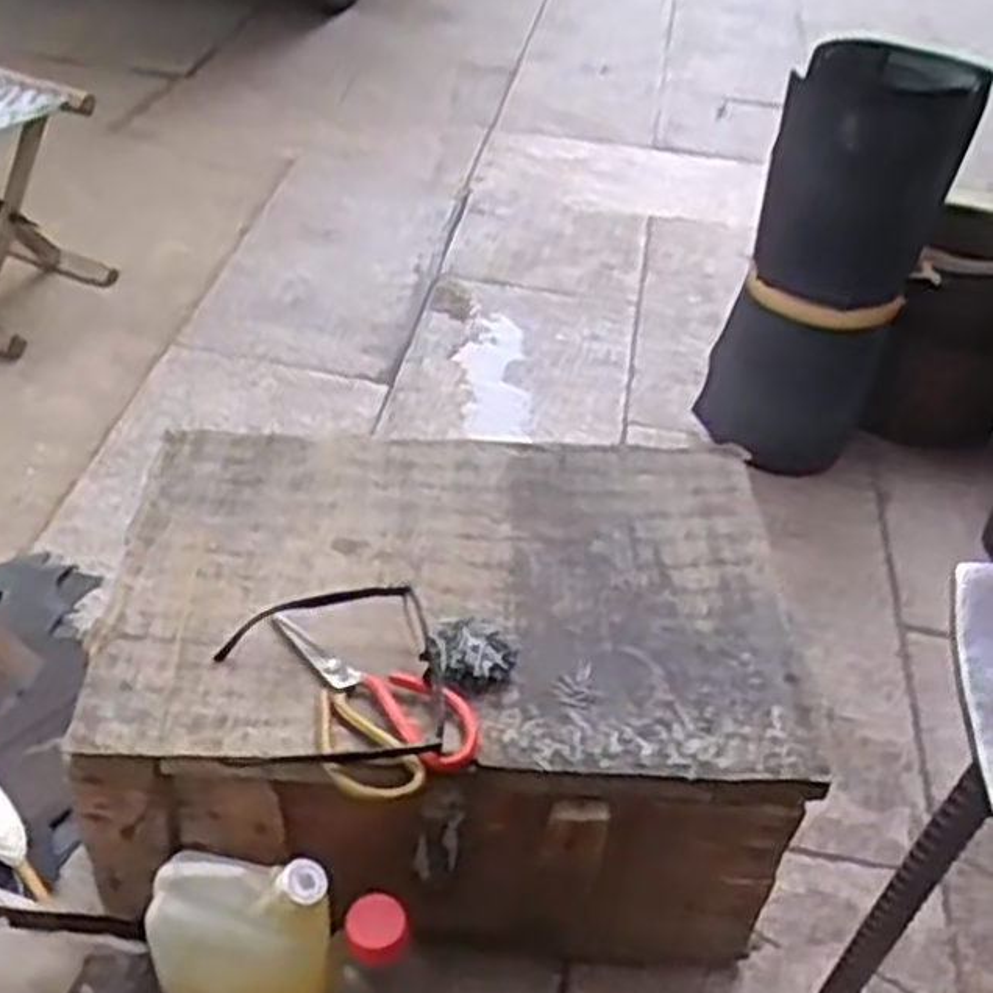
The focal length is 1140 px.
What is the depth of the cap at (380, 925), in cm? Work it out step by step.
Edges: (375, 891), (375, 968)
Actual size ≈ 4.9 cm
Apparent size = 968 − 891 = 77 px
Depth = focal length × actual size ÷ apparent size = 1140 × 4.9 ÷ 77 = 72.5 cm
